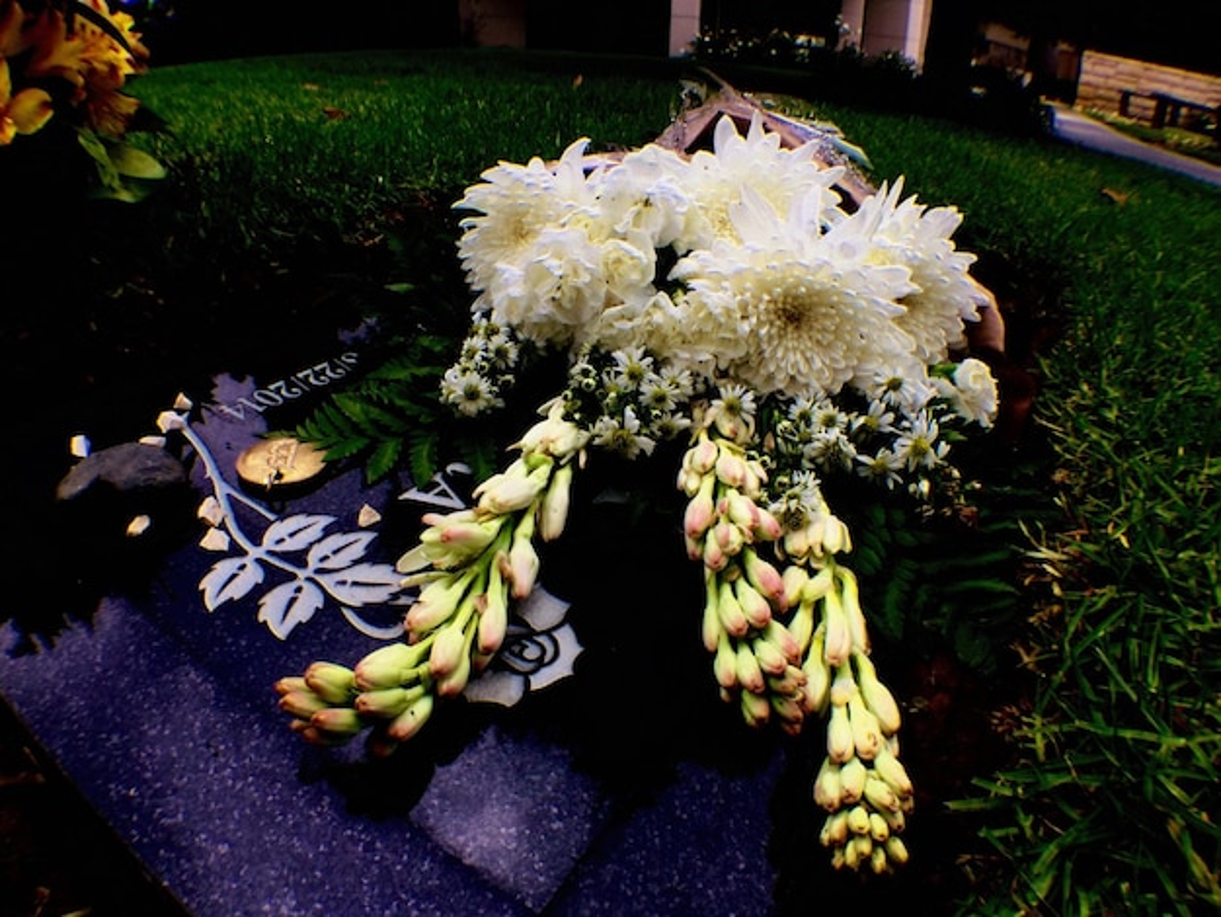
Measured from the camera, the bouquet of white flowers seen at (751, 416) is 0.488 meters away.
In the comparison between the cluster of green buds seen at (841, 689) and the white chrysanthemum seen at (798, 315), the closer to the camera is the cluster of green buds.
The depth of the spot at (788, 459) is 0.482 meters.
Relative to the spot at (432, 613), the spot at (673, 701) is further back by 0.075 meters.
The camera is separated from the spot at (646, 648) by 0.511 meters.
